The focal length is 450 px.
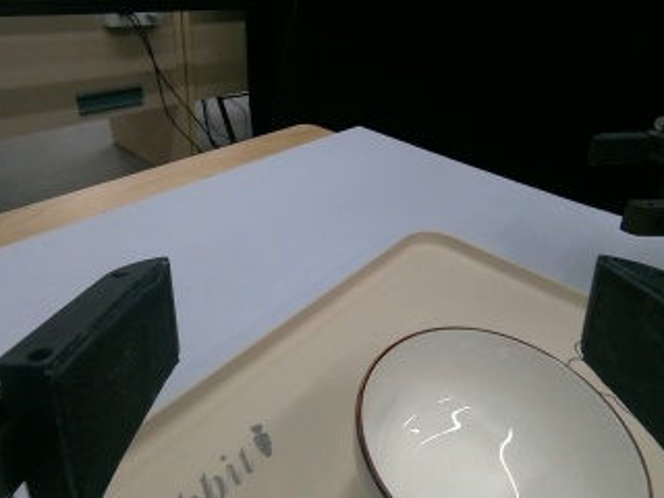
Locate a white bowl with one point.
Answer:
(501, 426)

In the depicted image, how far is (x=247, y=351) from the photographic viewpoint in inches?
10.86

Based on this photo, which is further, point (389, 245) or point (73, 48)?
point (73, 48)

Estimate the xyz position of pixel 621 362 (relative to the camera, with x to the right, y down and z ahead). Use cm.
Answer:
(5.5, 2.2, 8.5)

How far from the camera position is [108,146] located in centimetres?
193.6

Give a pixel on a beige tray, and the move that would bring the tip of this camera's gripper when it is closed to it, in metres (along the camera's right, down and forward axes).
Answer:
[409, 281], offset (0.054, 0.019, 0.254)

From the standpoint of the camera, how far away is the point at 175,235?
39.2cm

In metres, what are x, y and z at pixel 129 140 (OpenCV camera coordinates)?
(-0.852, -0.459, 1.886)

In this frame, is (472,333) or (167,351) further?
(472,333)

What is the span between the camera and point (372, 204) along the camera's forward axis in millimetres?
476

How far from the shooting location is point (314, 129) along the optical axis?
69.9cm

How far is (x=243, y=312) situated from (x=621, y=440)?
0.759 feet

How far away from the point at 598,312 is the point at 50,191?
1821mm

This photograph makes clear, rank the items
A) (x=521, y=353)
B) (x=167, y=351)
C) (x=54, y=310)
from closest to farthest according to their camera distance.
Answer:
1. (x=167, y=351)
2. (x=521, y=353)
3. (x=54, y=310)

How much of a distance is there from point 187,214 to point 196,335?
16.0 cm

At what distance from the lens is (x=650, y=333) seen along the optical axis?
0.256 feet

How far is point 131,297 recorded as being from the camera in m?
0.077

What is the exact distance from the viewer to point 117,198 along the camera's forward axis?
0.465m

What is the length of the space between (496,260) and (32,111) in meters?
1.345

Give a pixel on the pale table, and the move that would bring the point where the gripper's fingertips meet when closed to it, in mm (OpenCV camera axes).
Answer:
(266,218), offset (-72, -36, 318)
